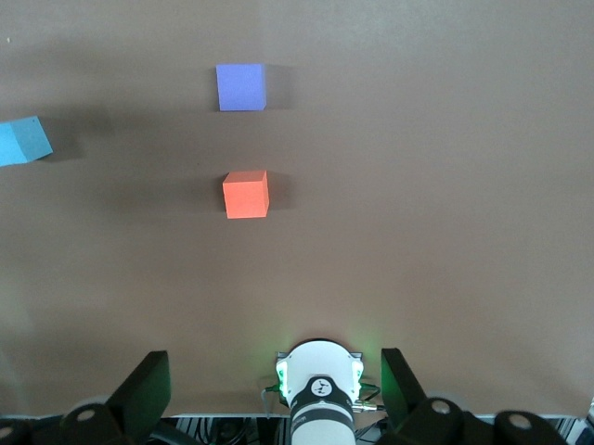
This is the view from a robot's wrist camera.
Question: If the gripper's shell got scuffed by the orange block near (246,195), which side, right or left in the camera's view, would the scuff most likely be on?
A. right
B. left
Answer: B. left

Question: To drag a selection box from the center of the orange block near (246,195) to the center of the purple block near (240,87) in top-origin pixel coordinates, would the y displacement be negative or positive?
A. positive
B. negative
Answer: B. negative

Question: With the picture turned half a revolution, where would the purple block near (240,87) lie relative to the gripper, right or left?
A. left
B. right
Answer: B. right

